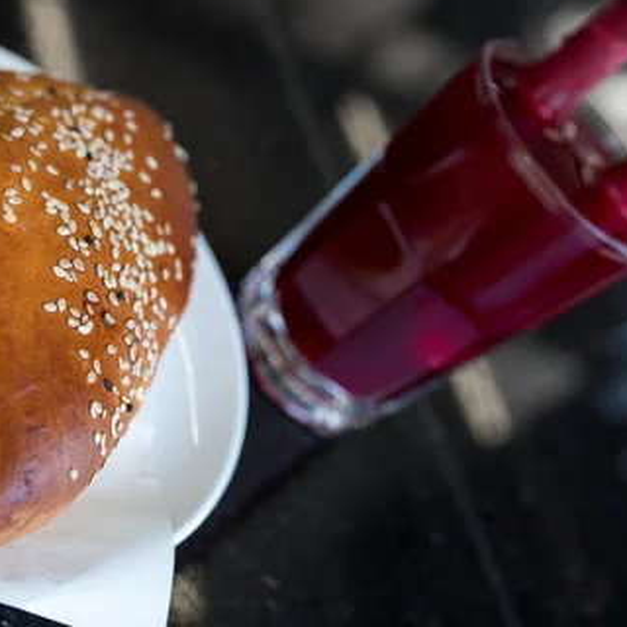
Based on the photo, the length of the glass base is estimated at 49 millimetres.
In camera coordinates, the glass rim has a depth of 416 millimetres.
